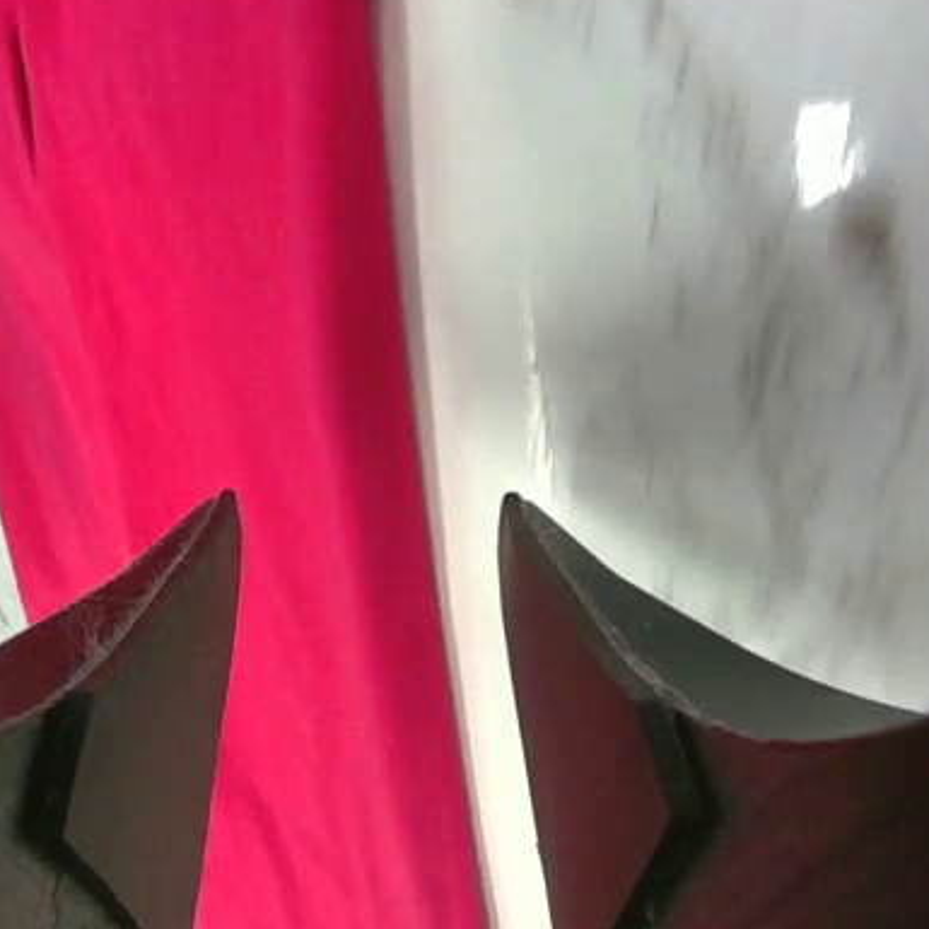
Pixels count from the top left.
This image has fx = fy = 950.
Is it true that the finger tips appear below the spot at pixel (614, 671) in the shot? no
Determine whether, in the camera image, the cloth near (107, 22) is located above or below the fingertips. above
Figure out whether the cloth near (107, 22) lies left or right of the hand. left
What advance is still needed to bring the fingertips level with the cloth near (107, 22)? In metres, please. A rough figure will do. 0.09
